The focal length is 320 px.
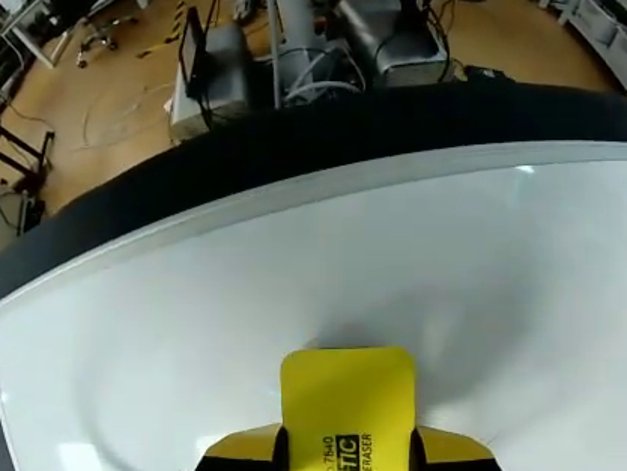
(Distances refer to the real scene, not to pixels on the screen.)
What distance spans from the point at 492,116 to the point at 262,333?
7.34 inches

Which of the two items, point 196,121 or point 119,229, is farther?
point 196,121

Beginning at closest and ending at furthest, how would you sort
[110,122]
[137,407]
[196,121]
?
1. [137,407]
2. [196,121]
3. [110,122]

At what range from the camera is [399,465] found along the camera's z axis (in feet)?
0.261

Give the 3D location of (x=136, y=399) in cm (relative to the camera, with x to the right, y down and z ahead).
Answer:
(-10.4, 8.5, 14.1)

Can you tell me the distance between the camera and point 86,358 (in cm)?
15.3

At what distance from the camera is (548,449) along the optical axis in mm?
104

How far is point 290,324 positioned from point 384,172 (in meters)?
0.090

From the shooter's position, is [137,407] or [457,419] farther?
[137,407]

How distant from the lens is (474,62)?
3.754 feet

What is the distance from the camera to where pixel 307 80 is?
823 millimetres

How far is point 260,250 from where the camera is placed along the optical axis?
0.157m

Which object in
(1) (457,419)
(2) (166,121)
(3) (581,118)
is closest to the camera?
(1) (457,419)

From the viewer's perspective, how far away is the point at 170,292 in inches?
6.17

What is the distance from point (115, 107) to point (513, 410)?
185.6cm

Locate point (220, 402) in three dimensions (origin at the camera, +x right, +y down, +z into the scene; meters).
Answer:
(-0.048, 0.079, 0.136)

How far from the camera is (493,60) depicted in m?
1.144

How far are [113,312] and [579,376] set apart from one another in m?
0.270

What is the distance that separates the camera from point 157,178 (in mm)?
187

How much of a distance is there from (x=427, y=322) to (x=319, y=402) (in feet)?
0.226

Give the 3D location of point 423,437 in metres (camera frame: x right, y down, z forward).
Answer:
(0.033, 0.061, 0.078)

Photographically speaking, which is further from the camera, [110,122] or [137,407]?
[110,122]

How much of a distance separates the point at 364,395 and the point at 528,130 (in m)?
0.187
